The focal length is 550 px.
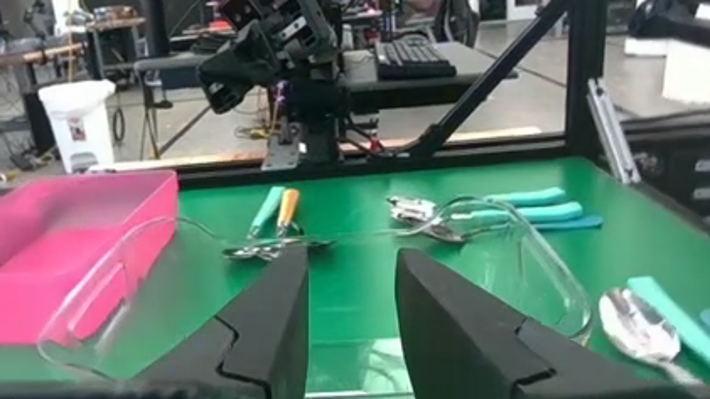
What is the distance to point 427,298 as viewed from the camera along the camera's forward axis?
0.09m

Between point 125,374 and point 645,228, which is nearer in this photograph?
point 125,374

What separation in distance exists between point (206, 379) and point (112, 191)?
63.3 cm

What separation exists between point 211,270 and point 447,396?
477 millimetres

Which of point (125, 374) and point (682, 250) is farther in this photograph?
point (682, 250)

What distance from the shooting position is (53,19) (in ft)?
15.18

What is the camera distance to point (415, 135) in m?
0.83

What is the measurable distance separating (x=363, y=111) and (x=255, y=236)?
0.60 meters

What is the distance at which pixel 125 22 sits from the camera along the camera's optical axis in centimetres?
478.8

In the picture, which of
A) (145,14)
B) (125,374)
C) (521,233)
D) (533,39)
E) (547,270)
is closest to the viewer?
(125,374)

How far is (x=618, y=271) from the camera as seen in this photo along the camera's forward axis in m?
0.49

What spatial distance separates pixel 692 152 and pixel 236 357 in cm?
86.7

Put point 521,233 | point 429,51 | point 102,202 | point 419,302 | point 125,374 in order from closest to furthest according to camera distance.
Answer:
point 419,302 < point 125,374 < point 521,233 < point 102,202 < point 429,51

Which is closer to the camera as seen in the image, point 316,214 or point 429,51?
point 316,214

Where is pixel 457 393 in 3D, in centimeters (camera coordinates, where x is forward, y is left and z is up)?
(7.7, -1.4, -2.6)

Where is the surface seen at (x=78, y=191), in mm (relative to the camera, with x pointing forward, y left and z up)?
(630, 334, 10)

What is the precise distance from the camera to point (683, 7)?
0.78 meters

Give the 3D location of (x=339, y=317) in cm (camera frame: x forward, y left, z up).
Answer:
(44.5, 1.3, -9.4)

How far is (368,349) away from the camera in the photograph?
406mm

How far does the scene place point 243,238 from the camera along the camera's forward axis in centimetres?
59.4

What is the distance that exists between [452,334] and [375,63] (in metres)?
1.21

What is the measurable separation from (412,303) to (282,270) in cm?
2.3

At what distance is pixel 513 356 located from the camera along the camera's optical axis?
67 mm
